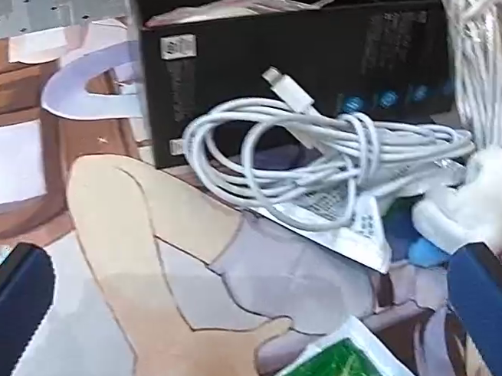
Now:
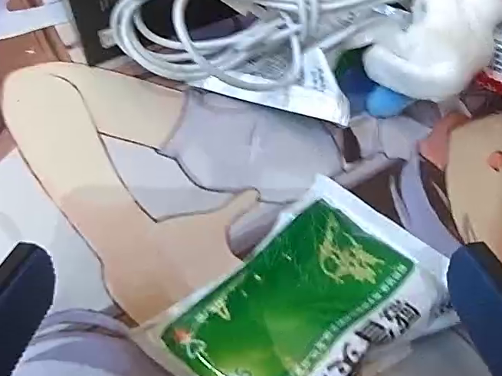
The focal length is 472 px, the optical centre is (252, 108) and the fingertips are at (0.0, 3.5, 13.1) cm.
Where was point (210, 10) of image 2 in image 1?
[278, 138]
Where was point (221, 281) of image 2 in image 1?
out of view
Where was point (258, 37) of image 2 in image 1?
[319, 175]
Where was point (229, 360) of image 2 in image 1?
out of view
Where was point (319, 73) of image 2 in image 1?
[368, 219]
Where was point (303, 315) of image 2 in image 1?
out of view
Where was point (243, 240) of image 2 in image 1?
[269, 362]
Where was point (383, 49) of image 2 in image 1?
[433, 204]
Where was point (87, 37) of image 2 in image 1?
[158, 140]
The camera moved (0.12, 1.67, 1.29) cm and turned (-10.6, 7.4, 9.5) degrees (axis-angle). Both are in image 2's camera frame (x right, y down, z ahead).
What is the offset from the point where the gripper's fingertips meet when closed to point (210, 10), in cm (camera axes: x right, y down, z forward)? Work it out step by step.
Match in image 1: (278, 138)
Lens distortion: small
Corrected for the turn = (278, 138) rotated by (10.6, -7.4, -9.5) degrees = (214, 51)
Parallax in y = 51 - 10 = 41 px
Pixels from centre = 51 - 108 = -57 px
Depth = (focal length * move down - pixels from centre * move ahead) / parallax = (472 * 1.67 - (-57) * 1.29) / 41 = (788.24 - (-73.53)) / 41 = 861.77 / 41 = 21.0 cm
Right of the camera = (x - centre x) * depth / focal length = (210 - 252) * 21.0 / 472 = -1.9 cm
Down from the camera = (y - centre y) * depth / focal length = (10 - 108) * 21.0 / 472 = -4.4 cm
From the fingertips = (right, down, depth) - fingertips = (-1.9, -4.4, 21.0) - (0.0, 3.5, 13.1) = (-1.9, -7.9, 7.9) cm
Between the fingers? no
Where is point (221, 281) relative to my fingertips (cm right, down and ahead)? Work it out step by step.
Match in image 1: out of view, so can't triangulate
Depth ~ 13.5 cm
Right of the camera ~ -0.9 cm
Down from the camera ~ 5.2 cm
From the fingertips = (right, down, depth) - fingertips = (-0.9, 5.2, 13.5) - (0.0, 3.5, 13.1) = (-0.9, 1.7, 0.4) cm
Between the fingers? maybe
